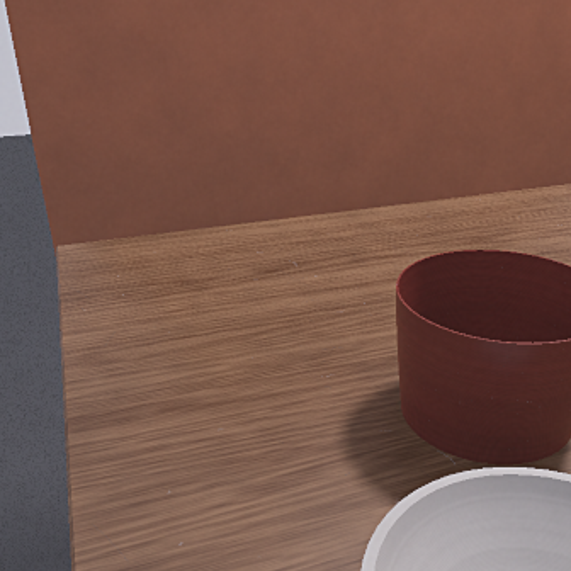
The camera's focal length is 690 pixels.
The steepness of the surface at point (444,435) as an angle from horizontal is 83 degrees.
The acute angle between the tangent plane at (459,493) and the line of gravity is 32 degrees.
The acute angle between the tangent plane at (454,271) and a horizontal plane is 86 degrees.
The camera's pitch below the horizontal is 25 degrees.
